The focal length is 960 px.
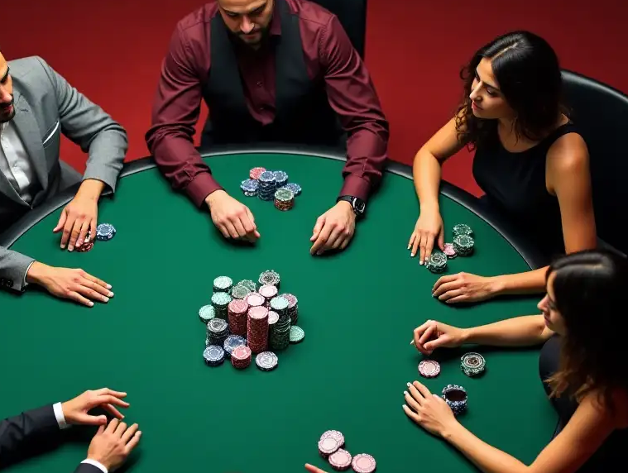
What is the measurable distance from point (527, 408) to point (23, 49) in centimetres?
401

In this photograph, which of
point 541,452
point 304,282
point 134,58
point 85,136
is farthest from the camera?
point 134,58

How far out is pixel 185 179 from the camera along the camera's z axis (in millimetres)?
3308

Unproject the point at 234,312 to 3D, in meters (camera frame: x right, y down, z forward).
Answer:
(-0.23, 0.22, 2.74)

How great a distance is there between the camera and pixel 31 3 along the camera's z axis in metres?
5.90

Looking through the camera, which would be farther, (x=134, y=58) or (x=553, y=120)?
(x=134, y=58)

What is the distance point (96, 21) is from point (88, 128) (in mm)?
2354

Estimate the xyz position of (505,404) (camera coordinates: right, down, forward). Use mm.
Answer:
(527, 464, 2659)

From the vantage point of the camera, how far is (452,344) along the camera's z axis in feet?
9.02

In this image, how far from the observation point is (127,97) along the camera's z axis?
525 cm

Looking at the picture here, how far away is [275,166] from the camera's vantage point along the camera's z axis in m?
3.45

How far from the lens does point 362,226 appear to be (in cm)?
323

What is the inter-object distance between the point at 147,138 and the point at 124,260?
2.21 feet

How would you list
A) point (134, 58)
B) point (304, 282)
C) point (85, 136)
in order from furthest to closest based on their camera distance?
point (134, 58), point (85, 136), point (304, 282)

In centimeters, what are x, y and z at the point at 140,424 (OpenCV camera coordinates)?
(-47, 51, 256)

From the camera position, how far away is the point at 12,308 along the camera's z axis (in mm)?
2908

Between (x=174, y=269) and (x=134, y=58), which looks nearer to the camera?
(x=174, y=269)

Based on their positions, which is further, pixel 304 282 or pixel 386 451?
pixel 304 282

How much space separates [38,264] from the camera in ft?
9.68

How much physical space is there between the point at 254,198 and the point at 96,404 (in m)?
1.04

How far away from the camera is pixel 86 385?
266 centimetres

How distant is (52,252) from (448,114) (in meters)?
2.76

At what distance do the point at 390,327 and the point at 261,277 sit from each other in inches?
16.5
